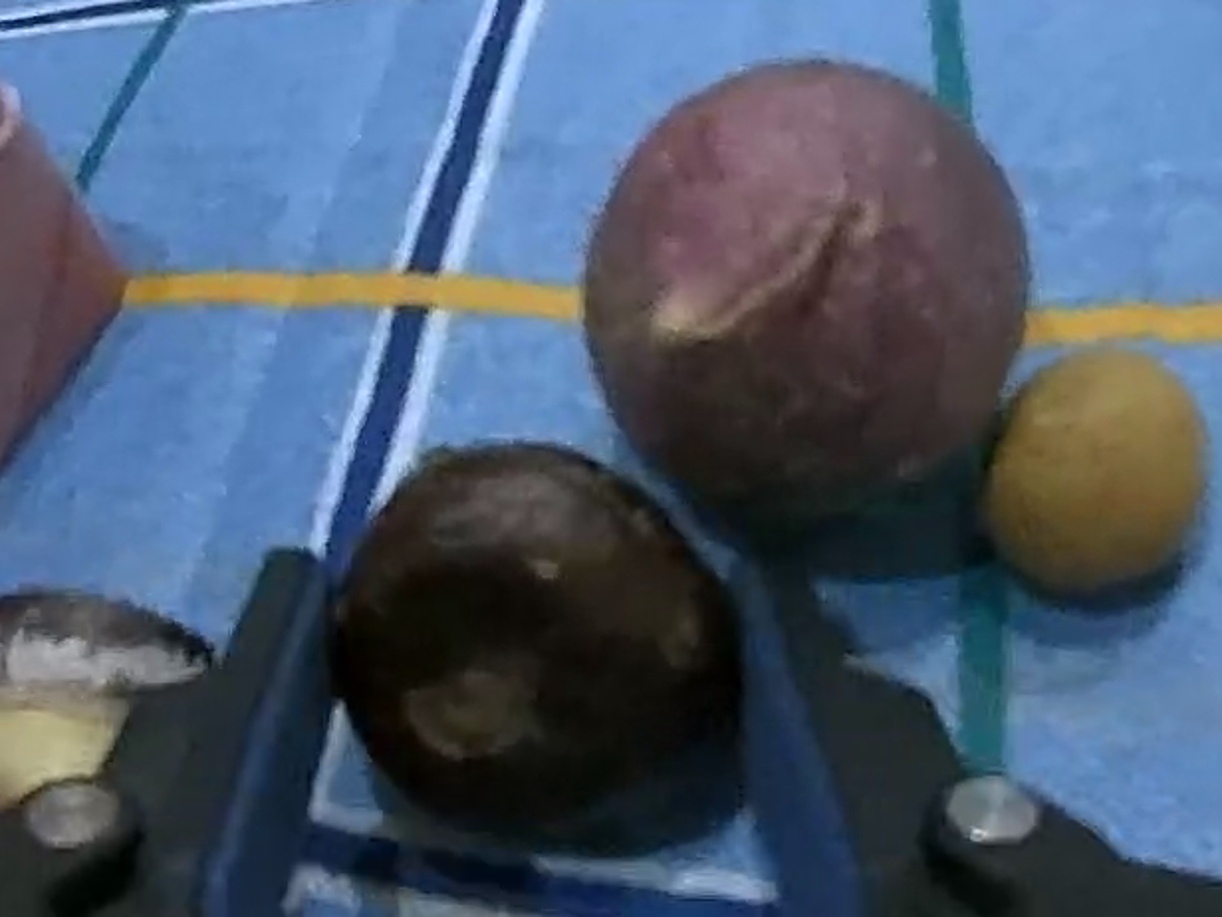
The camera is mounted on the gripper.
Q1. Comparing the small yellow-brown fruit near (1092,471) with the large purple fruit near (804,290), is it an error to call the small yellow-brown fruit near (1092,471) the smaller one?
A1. No

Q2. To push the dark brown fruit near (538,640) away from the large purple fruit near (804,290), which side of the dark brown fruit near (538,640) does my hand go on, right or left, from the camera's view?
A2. Right

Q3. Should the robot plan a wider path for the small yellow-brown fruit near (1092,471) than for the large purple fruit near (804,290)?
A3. No

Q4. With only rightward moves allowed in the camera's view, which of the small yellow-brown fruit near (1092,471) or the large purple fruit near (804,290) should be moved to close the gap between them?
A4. The large purple fruit

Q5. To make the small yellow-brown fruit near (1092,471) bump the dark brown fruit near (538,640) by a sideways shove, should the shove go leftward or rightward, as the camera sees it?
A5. Leftward

